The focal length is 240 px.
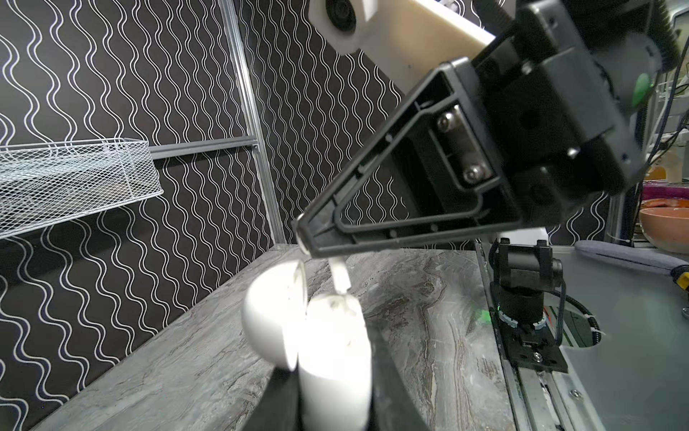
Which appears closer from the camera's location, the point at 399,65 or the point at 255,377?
the point at 399,65

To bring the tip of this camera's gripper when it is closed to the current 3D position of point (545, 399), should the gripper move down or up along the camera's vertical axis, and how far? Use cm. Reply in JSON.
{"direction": "down", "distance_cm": 19.4}

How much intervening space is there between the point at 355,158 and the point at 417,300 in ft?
1.708

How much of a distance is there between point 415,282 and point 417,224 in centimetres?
55.8

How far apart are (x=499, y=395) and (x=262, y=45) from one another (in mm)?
1024

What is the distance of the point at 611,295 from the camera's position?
0.456m

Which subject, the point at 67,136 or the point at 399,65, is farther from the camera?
the point at 67,136

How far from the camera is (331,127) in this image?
2.637 ft

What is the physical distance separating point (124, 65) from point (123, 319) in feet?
1.843

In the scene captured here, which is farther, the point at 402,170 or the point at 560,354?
the point at 560,354

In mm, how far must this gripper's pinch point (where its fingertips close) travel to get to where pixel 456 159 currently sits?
83

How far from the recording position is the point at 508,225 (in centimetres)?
9.1

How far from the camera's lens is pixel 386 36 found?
0.396ft

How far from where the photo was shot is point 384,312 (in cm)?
51.8

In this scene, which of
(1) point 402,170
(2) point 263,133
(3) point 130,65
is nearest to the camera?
(1) point 402,170

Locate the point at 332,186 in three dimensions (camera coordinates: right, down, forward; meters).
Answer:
(-0.002, -0.005, 0.090)

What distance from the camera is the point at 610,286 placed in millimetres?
476

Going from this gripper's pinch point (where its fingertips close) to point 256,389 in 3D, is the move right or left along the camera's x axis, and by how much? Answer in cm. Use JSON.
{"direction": "left", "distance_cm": 13.5}

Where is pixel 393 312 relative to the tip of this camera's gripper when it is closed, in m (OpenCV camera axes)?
(0.117, 0.169, 0.417)

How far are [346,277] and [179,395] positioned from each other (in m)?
0.511

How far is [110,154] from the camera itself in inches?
17.21

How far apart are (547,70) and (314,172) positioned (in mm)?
825

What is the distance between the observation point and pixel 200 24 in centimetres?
76.3

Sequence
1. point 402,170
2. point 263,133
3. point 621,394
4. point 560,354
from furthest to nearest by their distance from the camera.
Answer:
point 263,133 → point 560,354 → point 621,394 → point 402,170

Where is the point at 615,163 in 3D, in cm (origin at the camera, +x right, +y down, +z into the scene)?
(8.5, -1.1, 7.4)

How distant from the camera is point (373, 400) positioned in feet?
0.205

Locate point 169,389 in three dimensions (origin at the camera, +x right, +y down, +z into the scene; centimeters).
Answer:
(-29.9, 31.1, 42.7)
